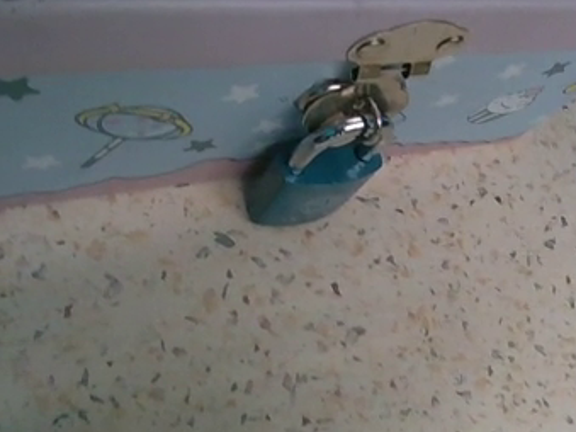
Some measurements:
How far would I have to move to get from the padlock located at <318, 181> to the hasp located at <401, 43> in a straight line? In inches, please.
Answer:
1.6 inches
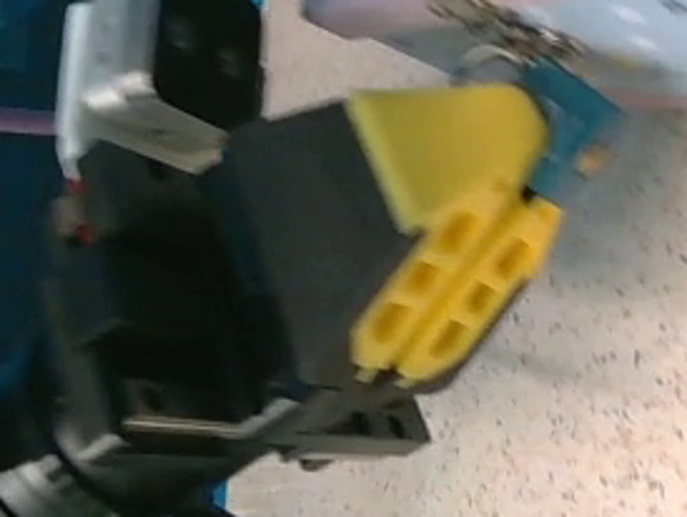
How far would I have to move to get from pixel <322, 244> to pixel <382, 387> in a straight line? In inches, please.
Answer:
1.6 inches
